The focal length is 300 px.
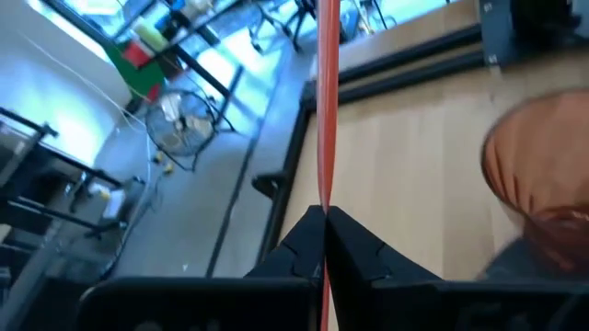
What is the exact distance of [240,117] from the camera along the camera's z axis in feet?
8.713

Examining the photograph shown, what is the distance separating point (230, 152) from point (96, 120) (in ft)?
10.358

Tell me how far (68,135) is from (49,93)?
589mm

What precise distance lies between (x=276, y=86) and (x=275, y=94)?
9.4cm

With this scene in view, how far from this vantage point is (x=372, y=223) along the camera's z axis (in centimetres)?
39.7

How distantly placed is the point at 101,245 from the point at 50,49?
2885 mm

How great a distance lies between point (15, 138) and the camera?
8.744ft

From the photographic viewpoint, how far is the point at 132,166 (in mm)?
3698

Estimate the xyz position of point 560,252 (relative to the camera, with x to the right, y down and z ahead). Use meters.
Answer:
(0.233, 0.074, 0.261)

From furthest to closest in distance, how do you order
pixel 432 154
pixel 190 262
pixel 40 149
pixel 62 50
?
pixel 62 50 > pixel 40 149 > pixel 190 262 > pixel 432 154

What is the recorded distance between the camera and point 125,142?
4.391 meters

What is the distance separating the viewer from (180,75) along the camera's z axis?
3528 millimetres

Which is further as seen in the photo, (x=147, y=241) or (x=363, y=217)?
(x=147, y=241)

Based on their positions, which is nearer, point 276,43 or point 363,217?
point 363,217

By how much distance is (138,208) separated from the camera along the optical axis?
3.013 meters

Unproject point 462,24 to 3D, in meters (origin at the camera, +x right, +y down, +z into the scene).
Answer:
(0.254, -0.222, 0.454)

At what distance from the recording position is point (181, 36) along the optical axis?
203.4 centimetres

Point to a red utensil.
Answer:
[325,109]
